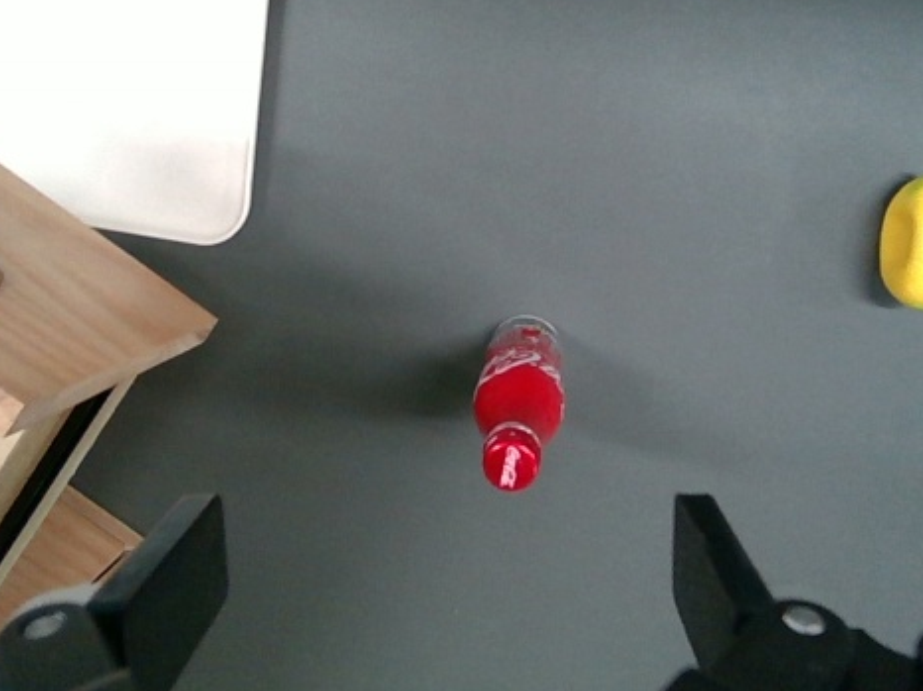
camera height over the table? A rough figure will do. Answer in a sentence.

The camera is at 21 in.

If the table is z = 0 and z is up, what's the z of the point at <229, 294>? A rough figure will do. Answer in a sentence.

Its height is 0 in.

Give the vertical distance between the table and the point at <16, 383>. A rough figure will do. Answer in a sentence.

Its height is 12 in.

